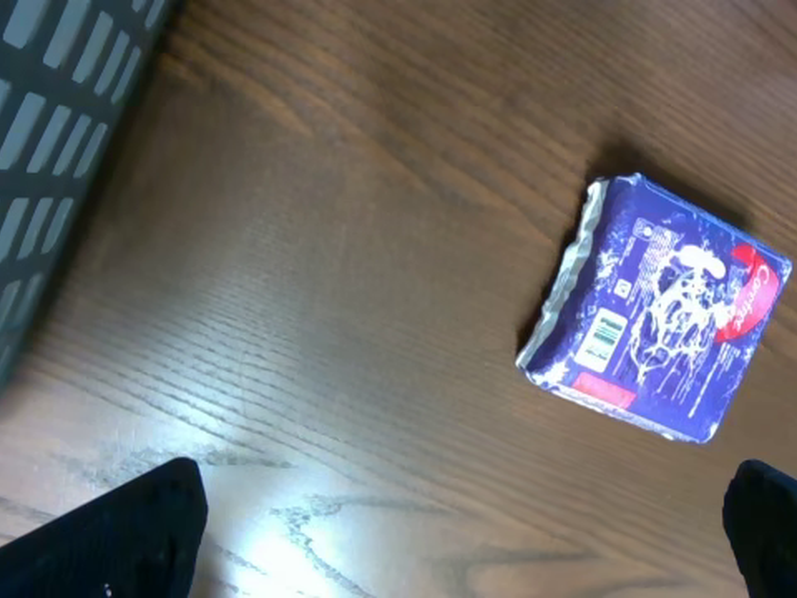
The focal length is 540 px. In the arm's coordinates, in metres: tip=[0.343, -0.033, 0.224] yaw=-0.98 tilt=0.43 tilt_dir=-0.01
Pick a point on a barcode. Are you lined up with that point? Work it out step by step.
Barcode: pixel (600, 343)
Going straight down, the gripper lands at: (360, 316)
Error right in the image: about 0.126 m
Error up in the image: about -0.010 m
Image right, in the arm's axes = (cos(yaw), sin(yaw)) = (cos(-0.98), sin(-0.98)) = (0.557, -0.830)
Image up, in the arm's axes = (-sin(yaw), cos(yaw)) = (0.830, 0.557)
Move = error right * image right + error up * image up = 0.126 * (0.557, -0.830) + (-0.010) * (0.830, 0.557) = (0.062, -0.110) m
Goal = tip + move = (0.343, -0.033) + (0.062, -0.110) = (0.405, -0.143) m
Distance to move = sqrt(0.062^2 + (-0.110)^2) = 0.126 m
Lined up (within 0.02 m)? 0.126 >= 0.02, so no
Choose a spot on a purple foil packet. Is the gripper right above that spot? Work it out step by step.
Purple foil packet: pixel (669, 281)
Going straight down, the gripper lands at: (360, 316)
Error right in the image: about 0.166 m
Error up in the image: about 0.025 m
Image right, in the arm's axes = (cos(yaw), sin(yaw)) = (cos(-0.98), sin(-0.98)) = (0.557, -0.830)
Image up, in the arm's axes = (-sin(yaw), cos(yaw)) = (0.830, 0.557)
Move = error right * image right + error up * image up = 0.166 * (0.557, -0.830) + 0.025 * (0.830, 0.557) = (0.113, -0.124) m
Goal = tip + move = (0.343, -0.033) + (0.113, -0.124) = (0.456, -0.157) m
Distance to move = sqrt(0.113^2 + (-0.124)^2) = 0.168 m
Lined up (within 0.02 m)? 0.168 >= 0.02, so no
